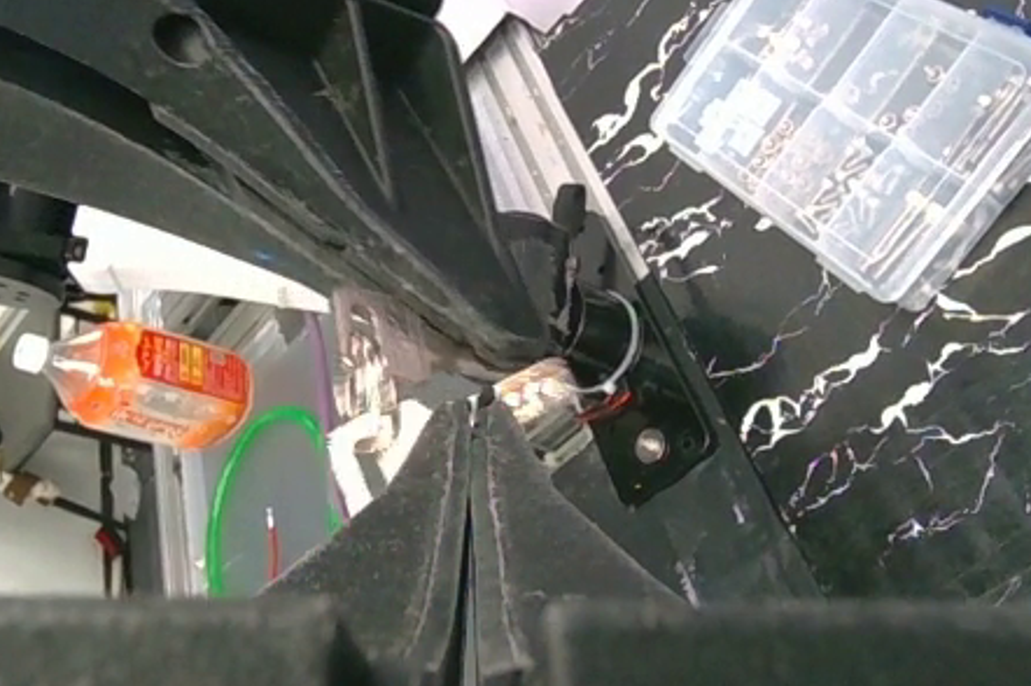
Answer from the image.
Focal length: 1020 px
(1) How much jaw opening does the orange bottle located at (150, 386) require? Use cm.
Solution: roughly 9.7 cm
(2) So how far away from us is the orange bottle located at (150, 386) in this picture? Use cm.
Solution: roughly 86.4 cm
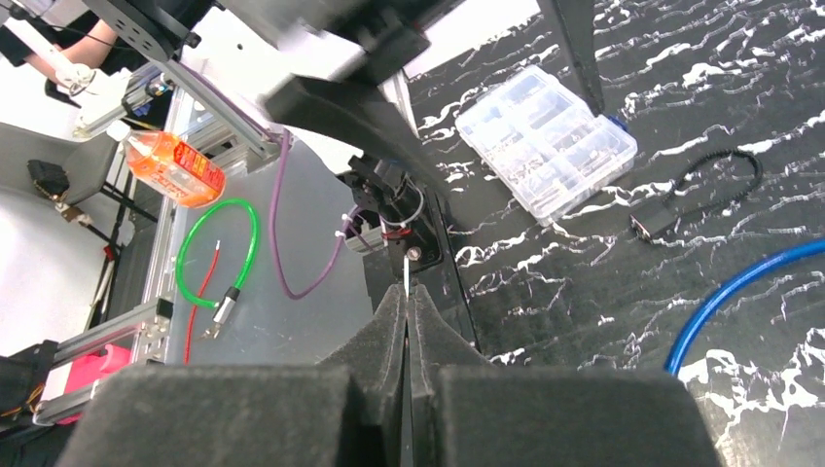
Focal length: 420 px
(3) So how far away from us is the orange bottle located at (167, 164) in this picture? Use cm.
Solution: roughly 72.2 cm
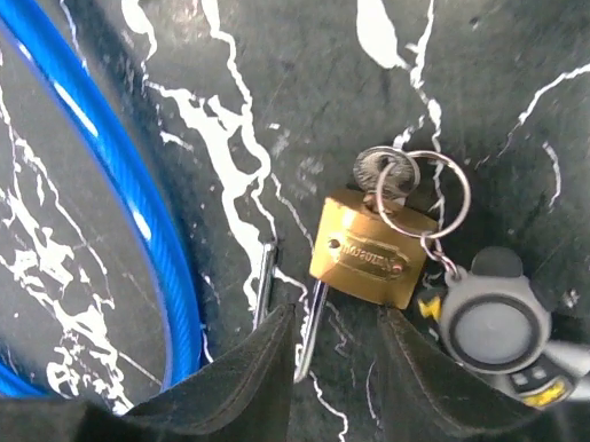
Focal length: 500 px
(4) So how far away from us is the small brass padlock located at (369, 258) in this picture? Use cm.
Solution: roughly 12.8 cm
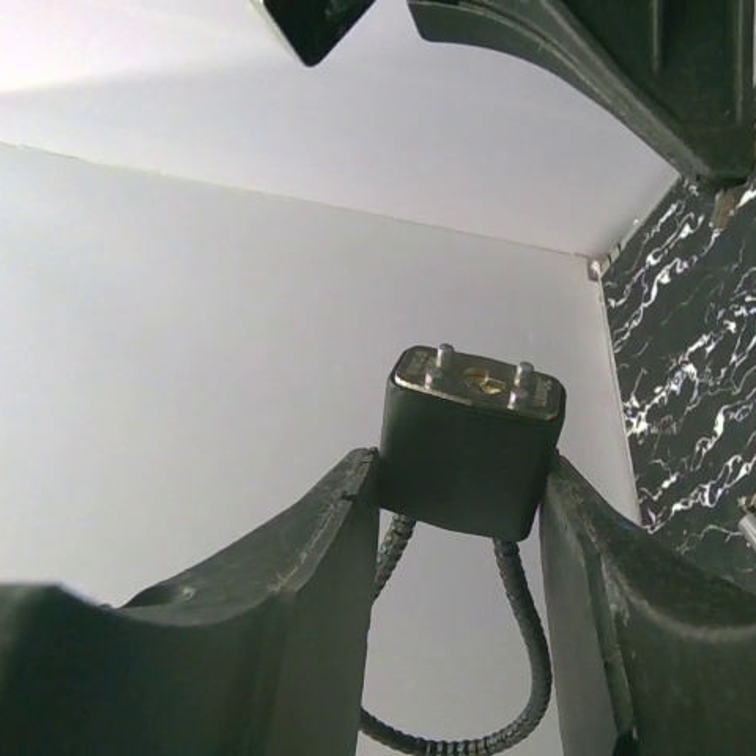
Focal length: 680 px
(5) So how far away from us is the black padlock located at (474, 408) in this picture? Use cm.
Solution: roughly 12.4 cm
